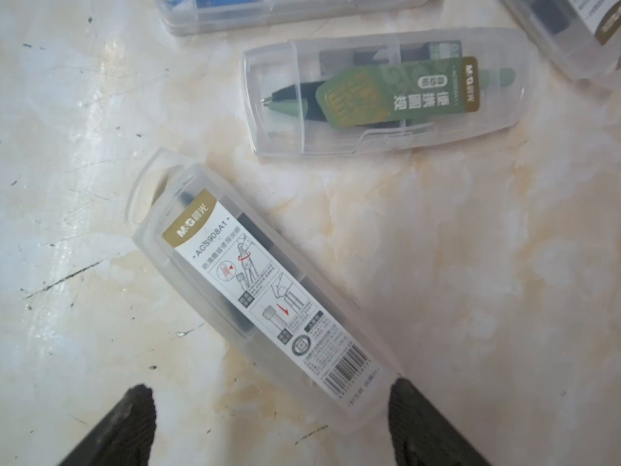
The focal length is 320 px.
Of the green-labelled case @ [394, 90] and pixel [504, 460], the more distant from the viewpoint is pixel [504, 460].
